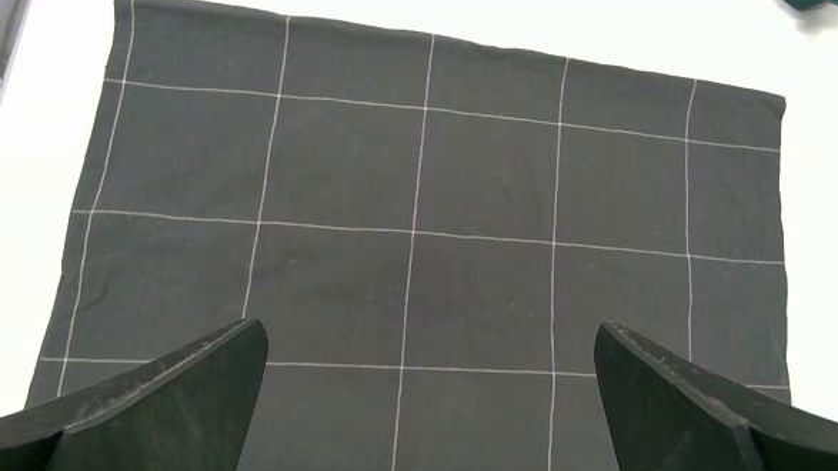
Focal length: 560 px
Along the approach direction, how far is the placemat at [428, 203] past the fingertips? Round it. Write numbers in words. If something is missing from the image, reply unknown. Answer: Seven inches
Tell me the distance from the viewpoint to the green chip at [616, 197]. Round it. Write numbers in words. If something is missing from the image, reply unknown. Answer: unknown
